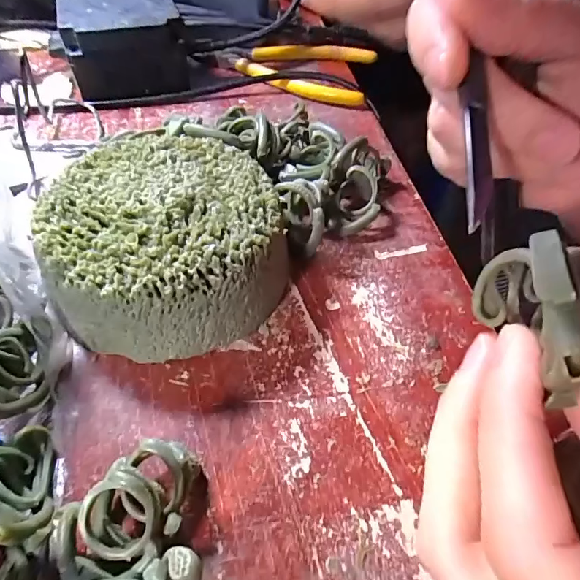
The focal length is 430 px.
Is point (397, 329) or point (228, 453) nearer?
point (228, 453)

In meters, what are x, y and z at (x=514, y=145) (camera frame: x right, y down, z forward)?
(0.067, -0.043, 0.129)

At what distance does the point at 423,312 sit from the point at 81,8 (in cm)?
30.4

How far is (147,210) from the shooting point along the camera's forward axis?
172 millimetres

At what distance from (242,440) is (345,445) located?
3.8 cm

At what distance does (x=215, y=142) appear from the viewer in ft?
0.685

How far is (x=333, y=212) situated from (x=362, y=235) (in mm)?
20

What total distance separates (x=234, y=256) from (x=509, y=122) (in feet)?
0.331

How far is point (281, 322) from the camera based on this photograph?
0.196 metres

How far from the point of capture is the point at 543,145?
126mm

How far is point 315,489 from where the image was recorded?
0.494ft

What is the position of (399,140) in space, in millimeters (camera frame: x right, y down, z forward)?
(165, -226, 649)

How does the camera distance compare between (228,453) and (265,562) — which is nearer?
(265,562)

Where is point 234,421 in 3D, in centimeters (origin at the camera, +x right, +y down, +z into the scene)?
(-2.2, 5.1, 16.5)

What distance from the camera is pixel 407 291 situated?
0.210 meters

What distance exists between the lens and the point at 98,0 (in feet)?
1.000

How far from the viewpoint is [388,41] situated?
421 millimetres

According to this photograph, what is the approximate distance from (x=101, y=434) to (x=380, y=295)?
0.134 meters

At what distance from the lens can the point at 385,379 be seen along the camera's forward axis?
0.179 meters

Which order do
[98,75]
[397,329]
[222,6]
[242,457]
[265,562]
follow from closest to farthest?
[265,562], [242,457], [397,329], [98,75], [222,6]

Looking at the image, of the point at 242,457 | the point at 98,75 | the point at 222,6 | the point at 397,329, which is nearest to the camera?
the point at 242,457

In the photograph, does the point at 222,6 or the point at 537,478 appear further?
the point at 222,6

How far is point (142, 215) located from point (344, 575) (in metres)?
0.146
